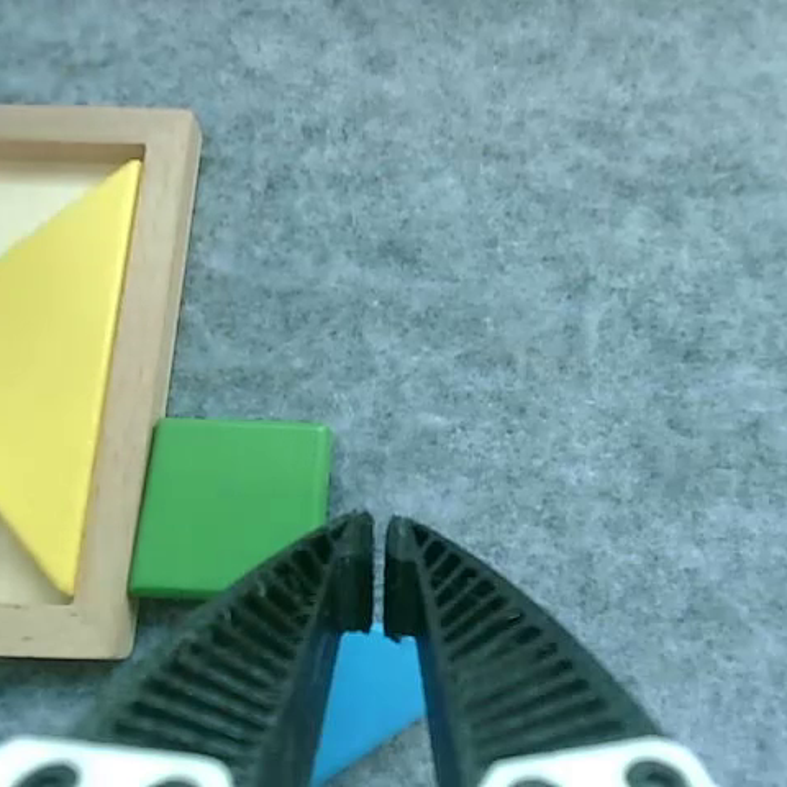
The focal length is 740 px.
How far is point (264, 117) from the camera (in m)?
0.18
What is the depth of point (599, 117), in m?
0.18
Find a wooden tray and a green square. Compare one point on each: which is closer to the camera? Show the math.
Wooden tray: at (172, 246), depth ≈ 16.5 cm
Green square: at (230, 505), depth ≈ 14.4 cm
Depths: 14.4 < 16.5
Answer: green square
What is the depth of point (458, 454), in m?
0.16
